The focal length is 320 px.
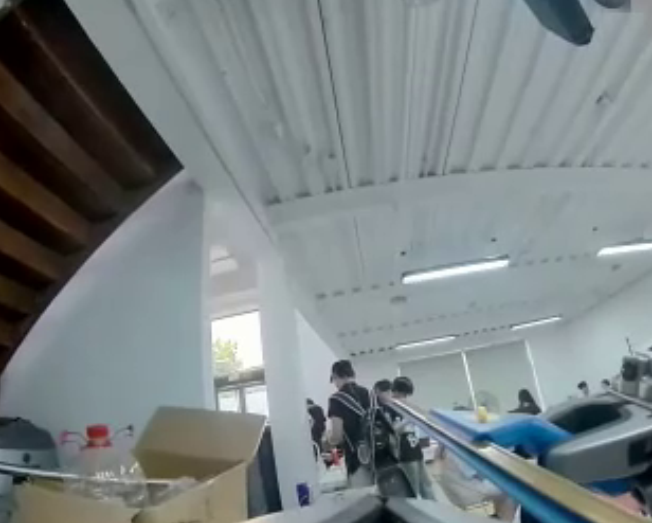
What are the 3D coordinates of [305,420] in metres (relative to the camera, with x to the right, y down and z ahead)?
(-0.172, 1.138, 2.130)

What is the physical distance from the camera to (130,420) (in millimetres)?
1413

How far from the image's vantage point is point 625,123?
1884mm

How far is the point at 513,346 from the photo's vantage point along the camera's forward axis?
4.24m

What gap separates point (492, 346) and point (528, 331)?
731mm

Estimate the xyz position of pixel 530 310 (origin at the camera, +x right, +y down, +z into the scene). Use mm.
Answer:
(2941, 593, 4024)

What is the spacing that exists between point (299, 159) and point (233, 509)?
205.2 cm

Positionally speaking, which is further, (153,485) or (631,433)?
(153,485)

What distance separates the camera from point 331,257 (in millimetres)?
3339

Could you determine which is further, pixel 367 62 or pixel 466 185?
pixel 466 185

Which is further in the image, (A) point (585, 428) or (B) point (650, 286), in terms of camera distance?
(B) point (650, 286)

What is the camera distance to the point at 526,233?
3.22 metres

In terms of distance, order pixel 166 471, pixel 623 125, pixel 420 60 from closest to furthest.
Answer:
1. pixel 166 471
2. pixel 420 60
3. pixel 623 125

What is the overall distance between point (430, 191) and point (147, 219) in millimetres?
1984

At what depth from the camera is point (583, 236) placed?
3290 mm

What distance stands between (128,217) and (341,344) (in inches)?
127.46

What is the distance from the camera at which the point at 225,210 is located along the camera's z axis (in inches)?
85.77

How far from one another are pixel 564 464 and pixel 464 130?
234.3 cm

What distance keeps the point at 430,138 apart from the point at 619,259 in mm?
3708

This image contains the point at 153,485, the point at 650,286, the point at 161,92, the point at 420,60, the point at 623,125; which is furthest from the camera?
the point at 650,286

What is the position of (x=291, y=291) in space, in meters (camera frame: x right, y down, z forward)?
(-0.293, 0.241, 2.682)

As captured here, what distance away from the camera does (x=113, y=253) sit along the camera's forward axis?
1911mm

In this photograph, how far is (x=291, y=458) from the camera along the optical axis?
196.6 cm
